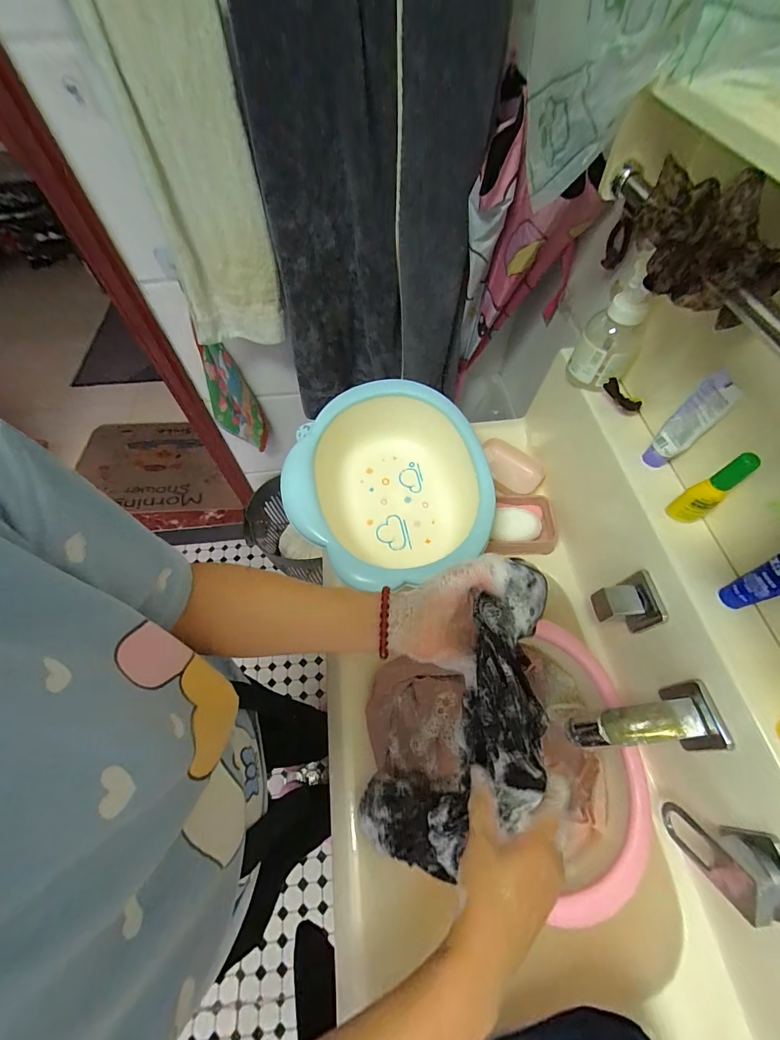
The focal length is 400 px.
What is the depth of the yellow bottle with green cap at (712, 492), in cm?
39.8
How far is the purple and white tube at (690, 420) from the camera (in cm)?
43.6
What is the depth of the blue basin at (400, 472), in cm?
59.9
